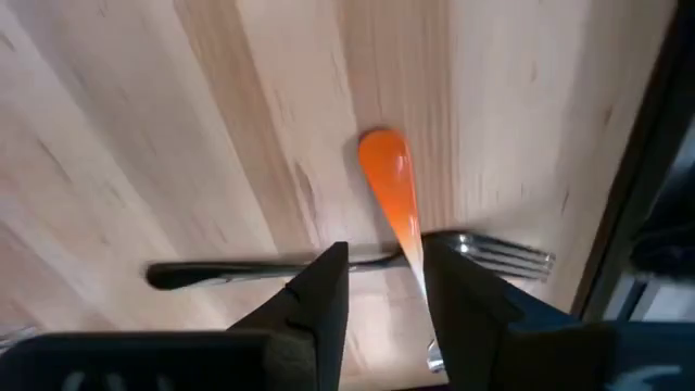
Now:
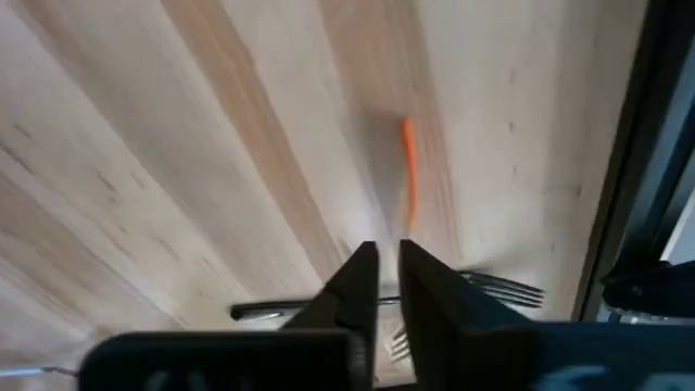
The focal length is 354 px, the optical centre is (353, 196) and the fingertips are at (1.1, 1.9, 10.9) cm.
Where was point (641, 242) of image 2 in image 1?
[686, 190]
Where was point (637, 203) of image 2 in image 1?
[688, 139]
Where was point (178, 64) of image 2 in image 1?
out of view
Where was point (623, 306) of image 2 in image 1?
[657, 270]
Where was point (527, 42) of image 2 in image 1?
out of view
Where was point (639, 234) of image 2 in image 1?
[684, 179]
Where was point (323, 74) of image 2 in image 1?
out of view
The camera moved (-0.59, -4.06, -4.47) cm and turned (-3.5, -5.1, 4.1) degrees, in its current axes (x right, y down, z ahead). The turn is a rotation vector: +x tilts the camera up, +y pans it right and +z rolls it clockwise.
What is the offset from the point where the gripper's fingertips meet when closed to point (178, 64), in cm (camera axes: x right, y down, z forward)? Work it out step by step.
In image 1: out of view, so can't triangulate
Depth by eye ≈ 12.2 cm
Right of the camera = (x - centre x) · depth / focal length = (178 - 353) · 12.2 / 354 = -6.0 cm
Down from the camera = (y - centre y) · depth / focal length = (64 - 196) · 12.2 / 354 = -4.5 cm
From the fingertips = (right, down, depth) - fingertips = (-6.0, -4.5, 12.2) - (1.1, 1.9, 10.9) = (-7.1, -6.4, 1.3) cm
Would the fingertips close on that exact spot? no
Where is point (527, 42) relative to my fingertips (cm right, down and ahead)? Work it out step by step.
In image 1: out of view, so can't triangulate
Depth by eye ≈ 11.9 cm
Right of the camera = (x - centre x) · depth / focal length = (527 - 353) · 11.9 / 354 = 5.8 cm
Down from the camera = (y - centre y) · depth / focal length = (42 - 196) · 11.9 / 354 = -5.2 cm
From the fingertips = (right, down, depth) - fingertips = (5.8, -5.2, 11.9) - (1.1, 1.9, 10.9) = (4.7, -7.1, 1.0) cm
Would the fingertips close on that exact spot? no
